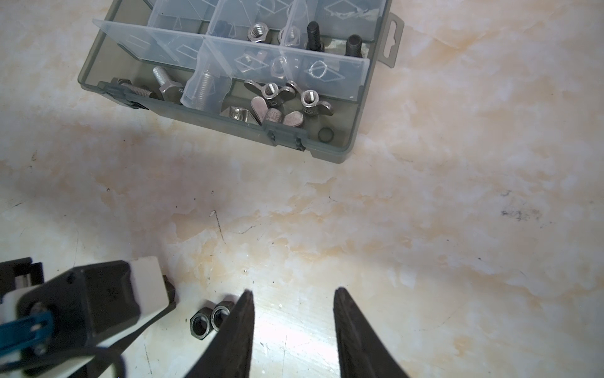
Prompt: How far is the point at (48, 117) from me, looking through this camera? Round it.
Response: 30 cm

Prompt: How far is the point at (458, 23) from me, looking through this camera? Round it.
Response: 21 cm

Prompt: How far is the point at (481, 152) from me, looking through this camera? Round it.
Response: 18 cm

Prompt: How far is the point at (255, 106) from me, looking through this camera? Round it.
Response: 21 cm

Prompt: How far is the point at (191, 332) from me, looking through this camera? Round it.
Response: 19 cm

